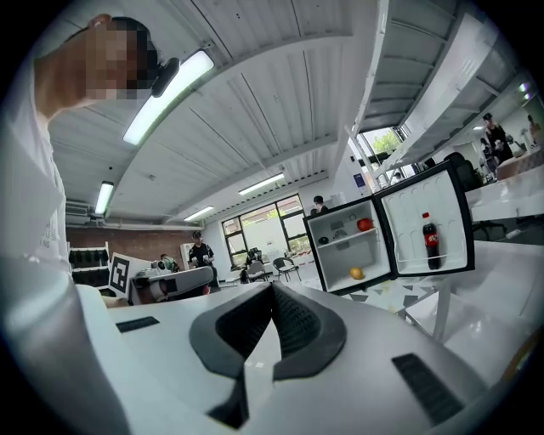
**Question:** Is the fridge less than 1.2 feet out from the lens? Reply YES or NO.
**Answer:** NO

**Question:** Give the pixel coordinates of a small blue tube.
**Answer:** Small blue tube not found

